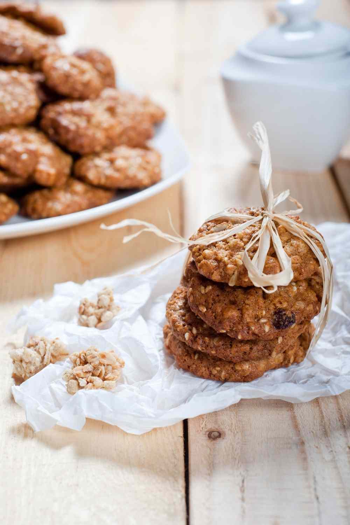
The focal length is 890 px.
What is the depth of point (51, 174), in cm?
58.8
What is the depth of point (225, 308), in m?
0.432
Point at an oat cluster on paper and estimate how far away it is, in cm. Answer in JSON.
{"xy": [93, 370], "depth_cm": 44.6}
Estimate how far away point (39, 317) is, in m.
0.495
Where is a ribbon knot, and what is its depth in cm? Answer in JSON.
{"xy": [259, 237], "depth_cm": 43.9}
